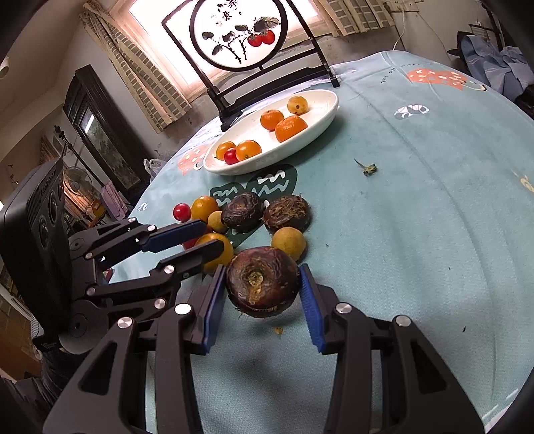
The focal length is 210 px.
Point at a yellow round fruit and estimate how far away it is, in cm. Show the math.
Location: (290, 240)
Edge pixels: (275, 232), (304, 250)
Size in the image = √((304 - 275)² + (250 - 232)²) = 34 px
Actual size ≈ 2.6 cm
Depth = focal length × actual size / size in the image = 210 × 2.6 / 34 = 16.1 cm
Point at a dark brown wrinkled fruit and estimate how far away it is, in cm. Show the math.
Location: (262, 276)
Edge pixels: (226, 284), (298, 280)
Size in the image = √((298 - 226)² + (284 - 280)²) = 72 px
Actual size ≈ 3.8 cm
Depth = focal length × actual size / size in the image = 210 × 3.8 / 72 = 11.1 cm
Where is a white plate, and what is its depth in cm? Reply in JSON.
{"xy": [323, 103], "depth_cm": 31.6}
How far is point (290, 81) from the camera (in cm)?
48.4
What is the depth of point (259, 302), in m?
0.098
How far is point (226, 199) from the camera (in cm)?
28.4
